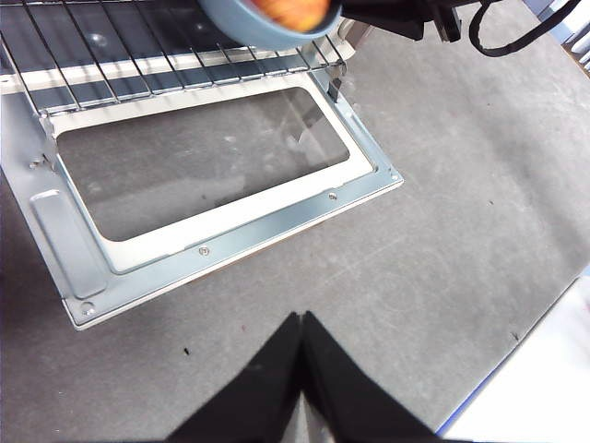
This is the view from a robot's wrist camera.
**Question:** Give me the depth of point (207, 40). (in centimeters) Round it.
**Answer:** 35cm.

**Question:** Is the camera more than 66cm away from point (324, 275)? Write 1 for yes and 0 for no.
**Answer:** 0

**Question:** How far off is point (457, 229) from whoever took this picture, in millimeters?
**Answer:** 464mm.

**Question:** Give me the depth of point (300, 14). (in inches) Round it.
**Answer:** 13in.

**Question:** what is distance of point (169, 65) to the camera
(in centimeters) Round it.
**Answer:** 34cm.

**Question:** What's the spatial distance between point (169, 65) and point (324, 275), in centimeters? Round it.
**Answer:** 21cm.

